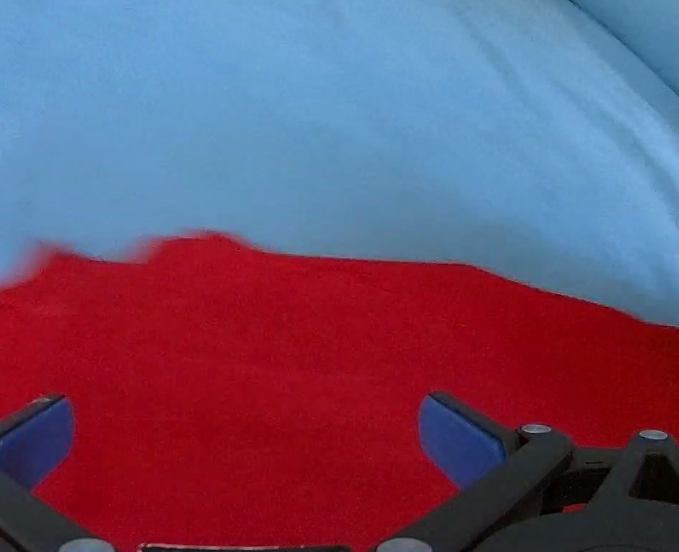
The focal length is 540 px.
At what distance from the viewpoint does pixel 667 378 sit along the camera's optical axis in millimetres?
267

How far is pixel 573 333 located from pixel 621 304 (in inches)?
1.95

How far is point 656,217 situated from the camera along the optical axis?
34.8cm

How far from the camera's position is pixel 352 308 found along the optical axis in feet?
0.877

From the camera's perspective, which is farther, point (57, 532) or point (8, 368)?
point (8, 368)

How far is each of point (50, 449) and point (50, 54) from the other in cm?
40.7

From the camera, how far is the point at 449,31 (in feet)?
1.577

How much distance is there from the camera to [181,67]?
38.9 cm

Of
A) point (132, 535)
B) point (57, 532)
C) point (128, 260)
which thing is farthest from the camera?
point (128, 260)

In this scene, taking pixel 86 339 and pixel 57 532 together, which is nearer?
pixel 57 532

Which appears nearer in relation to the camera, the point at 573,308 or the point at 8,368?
the point at 8,368

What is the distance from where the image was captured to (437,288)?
28.3 cm

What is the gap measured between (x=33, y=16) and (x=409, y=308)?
18.41 inches

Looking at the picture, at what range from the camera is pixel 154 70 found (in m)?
0.383

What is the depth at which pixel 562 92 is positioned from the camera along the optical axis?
433 mm

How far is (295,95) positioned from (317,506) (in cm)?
28.7

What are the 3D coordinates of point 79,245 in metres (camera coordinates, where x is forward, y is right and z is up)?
(0.268, -0.141, 0.017)

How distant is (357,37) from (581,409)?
358 millimetres

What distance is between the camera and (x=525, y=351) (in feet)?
0.873

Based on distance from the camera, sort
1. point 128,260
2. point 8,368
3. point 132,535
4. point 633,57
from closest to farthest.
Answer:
point 132,535 < point 8,368 < point 128,260 < point 633,57

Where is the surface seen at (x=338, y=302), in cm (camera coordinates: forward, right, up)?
(26.8, 0.0, -1.3)

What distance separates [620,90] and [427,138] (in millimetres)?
242

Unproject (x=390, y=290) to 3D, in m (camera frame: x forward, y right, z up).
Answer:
(0.278, 0.027, -0.008)
